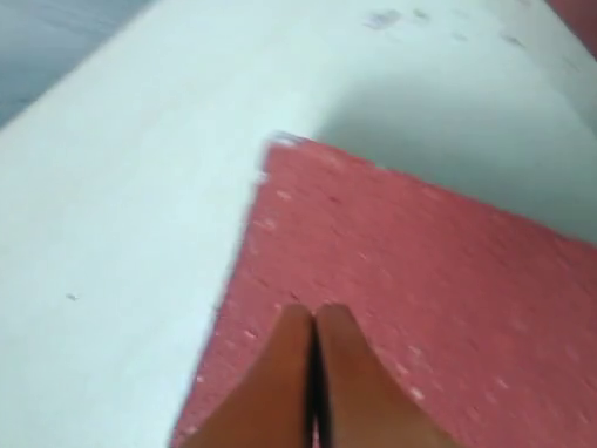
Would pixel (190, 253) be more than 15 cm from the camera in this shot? Yes.
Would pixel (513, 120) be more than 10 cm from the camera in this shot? Yes.
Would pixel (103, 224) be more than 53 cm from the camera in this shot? No.
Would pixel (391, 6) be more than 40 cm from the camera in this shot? No.
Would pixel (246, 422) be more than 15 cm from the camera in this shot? No.
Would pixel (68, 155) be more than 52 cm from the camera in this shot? No.
